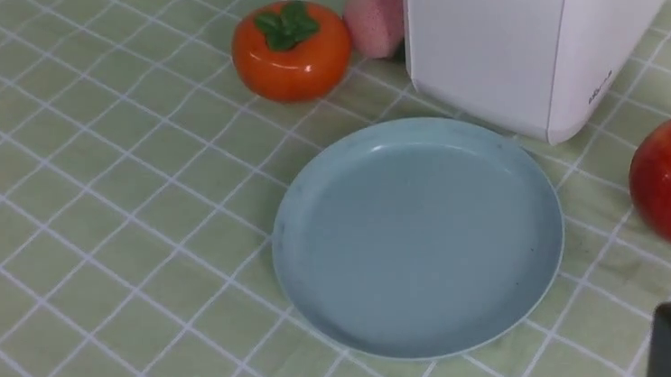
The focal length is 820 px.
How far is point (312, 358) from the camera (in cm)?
50.0
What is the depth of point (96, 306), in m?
0.541
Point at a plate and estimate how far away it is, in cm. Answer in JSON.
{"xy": [416, 241], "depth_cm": 54.3}
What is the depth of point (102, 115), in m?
0.657
